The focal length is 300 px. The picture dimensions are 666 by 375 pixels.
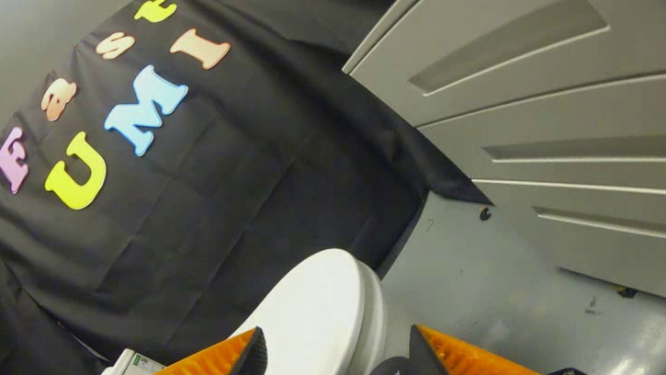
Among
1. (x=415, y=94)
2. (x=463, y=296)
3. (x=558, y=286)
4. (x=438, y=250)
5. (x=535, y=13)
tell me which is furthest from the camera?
(x=438, y=250)

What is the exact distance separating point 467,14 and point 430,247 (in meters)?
0.90

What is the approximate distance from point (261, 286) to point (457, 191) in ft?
2.71

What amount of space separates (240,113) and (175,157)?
1.087ft

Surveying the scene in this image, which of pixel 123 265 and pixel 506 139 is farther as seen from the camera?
pixel 123 265

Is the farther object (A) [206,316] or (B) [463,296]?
(A) [206,316]

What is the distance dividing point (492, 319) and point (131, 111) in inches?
60.43

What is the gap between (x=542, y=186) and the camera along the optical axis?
273 millimetres

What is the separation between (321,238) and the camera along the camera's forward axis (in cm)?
113.1

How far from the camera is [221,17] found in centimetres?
112.6

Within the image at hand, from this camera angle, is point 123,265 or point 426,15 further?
point 123,265

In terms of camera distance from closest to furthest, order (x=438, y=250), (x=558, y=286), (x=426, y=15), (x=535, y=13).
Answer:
(x=535, y=13) < (x=426, y=15) < (x=558, y=286) < (x=438, y=250)

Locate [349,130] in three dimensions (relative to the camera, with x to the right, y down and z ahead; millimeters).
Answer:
(68, -280, 1254)

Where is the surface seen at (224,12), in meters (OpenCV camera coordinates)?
(-0.505, -0.936, 1.103)

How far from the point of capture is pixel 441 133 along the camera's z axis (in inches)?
13.47

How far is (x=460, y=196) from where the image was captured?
3.213 ft

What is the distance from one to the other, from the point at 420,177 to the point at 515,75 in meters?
1.10

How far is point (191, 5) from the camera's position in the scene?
45.13 inches

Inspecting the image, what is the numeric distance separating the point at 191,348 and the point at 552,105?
1.31 m

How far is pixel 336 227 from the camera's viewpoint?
1.15m

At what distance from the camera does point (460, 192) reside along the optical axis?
3.257 feet

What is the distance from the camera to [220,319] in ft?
3.25

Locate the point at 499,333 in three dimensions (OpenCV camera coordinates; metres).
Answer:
(0.355, 0.351, 0.499)
